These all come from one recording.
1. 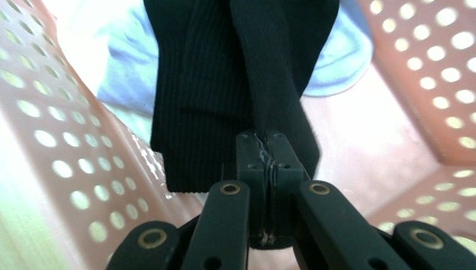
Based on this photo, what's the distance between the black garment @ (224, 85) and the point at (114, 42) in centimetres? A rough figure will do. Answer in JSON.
{"value_cm": 8}
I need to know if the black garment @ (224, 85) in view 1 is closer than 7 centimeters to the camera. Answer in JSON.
{"value": false}
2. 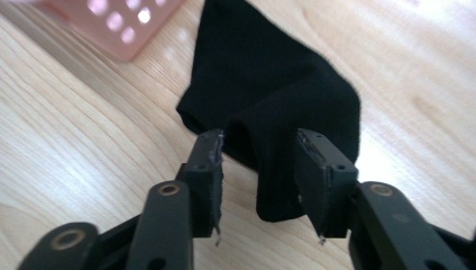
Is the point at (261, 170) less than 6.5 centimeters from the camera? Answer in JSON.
{"value": false}
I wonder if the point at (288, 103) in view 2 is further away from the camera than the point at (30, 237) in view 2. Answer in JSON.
{"value": false}
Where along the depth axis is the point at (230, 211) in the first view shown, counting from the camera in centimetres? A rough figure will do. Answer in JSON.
{"value_cm": 6}
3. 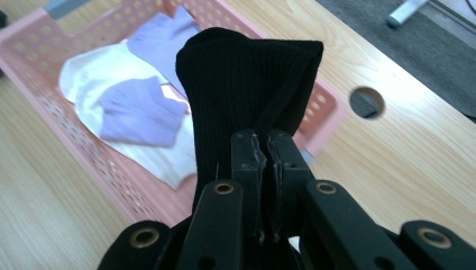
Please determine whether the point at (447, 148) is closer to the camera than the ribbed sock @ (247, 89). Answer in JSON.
{"value": false}
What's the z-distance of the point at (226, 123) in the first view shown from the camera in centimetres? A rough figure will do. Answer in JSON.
{"value_cm": 14}
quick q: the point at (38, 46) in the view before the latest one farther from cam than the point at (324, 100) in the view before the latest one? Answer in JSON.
{"value": true}
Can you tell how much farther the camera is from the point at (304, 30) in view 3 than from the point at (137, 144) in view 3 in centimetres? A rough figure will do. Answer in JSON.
{"value_cm": 8}
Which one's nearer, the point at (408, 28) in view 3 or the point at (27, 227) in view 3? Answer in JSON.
{"value": "point at (27, 227) in view 3"}
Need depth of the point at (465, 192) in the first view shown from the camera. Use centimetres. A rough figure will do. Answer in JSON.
{"value_cm": 14}
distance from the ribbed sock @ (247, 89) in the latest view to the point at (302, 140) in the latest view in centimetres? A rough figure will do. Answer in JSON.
{"value_cm": 21}
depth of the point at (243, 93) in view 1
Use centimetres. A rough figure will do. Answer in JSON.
{"value_cm": 14}
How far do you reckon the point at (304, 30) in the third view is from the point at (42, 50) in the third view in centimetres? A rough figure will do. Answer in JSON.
{"value_cm": 34}
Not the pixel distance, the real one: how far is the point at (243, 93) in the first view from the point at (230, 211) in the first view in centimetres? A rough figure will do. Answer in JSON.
{"value_cm": 9}
